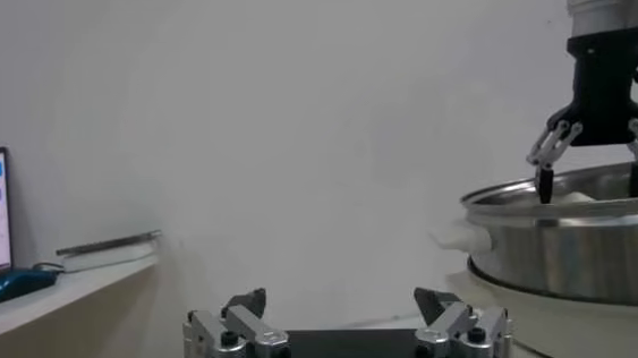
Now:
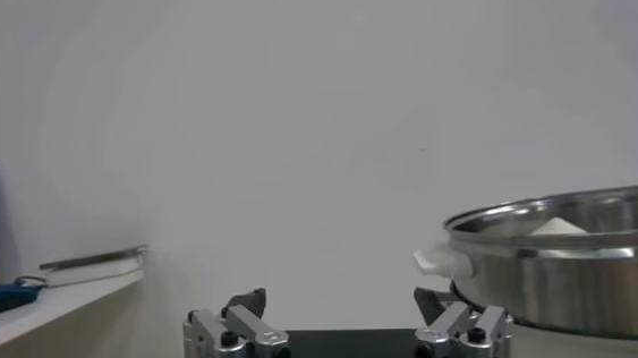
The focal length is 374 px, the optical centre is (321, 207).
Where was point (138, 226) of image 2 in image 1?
[151, 211]
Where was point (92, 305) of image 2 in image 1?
[108, 290]
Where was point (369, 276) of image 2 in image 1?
[382, 258]
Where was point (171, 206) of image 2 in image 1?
[183, 191]
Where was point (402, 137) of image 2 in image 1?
[414, 117]
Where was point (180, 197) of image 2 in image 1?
[192, 182]
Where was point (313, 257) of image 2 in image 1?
[325, 240]
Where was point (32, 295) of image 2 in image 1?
[50, 279]
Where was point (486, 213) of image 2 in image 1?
[505, 189]
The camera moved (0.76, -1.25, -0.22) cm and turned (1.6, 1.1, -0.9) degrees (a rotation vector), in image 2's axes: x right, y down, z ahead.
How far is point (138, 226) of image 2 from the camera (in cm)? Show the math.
In image 1: (151, 211)
Lens distortion: small
Without the rotation = (151, 211) rotated by (-1.6, -1.1, 0.9) degrees = (142, 219)
Parallax in y = 219 − 226 = -7 px, too small to triangulate
Depth ≈ 65.9 cm
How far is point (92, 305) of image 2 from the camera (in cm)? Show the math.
In image 1: (108, 290)
Lens distortion: small
Without the rotation = (108, 290) rotated by (-1.6, -1.1, 0.9) degrees = (96, 299)
Parallax in y = 299 − 305 = -6 px, too small to triangulate
Depth ≈ 66.5 cm
